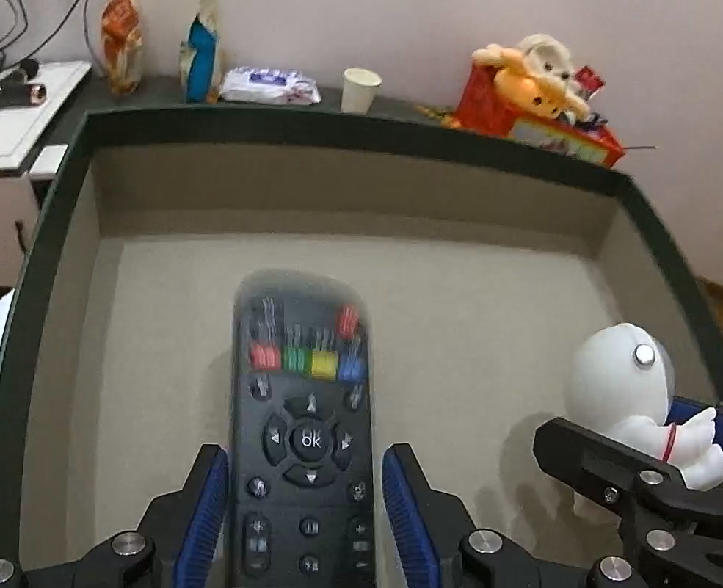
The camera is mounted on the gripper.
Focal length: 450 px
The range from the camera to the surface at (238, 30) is 32 inches.
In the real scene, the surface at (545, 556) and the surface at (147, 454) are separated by 6 inches, point to point.
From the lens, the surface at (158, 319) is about 6 inches away.
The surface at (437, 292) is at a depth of 8 inches.
